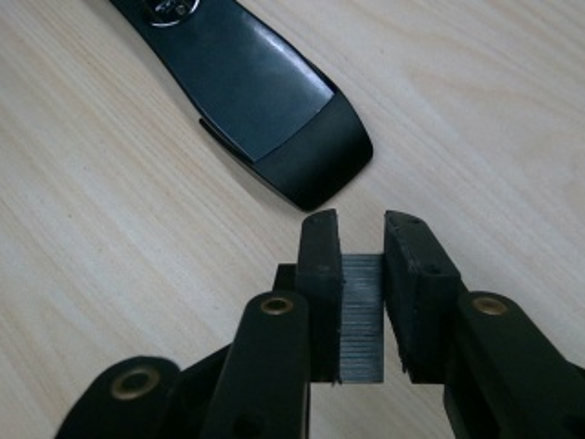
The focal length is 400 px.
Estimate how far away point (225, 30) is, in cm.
16.6
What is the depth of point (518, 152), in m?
0.159
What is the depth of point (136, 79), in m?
0.182
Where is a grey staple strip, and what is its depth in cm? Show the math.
Position in the image: (361, 317)
Endpoints: (361, 255), (361, 383)
Apparent size = 383 − 255 = 128 px
Physical size ≈ 2.9 cm
Depth = focal length × physical size ÷ apparent size = 400 × 2.9 ÷ 128 = 9.1 cm
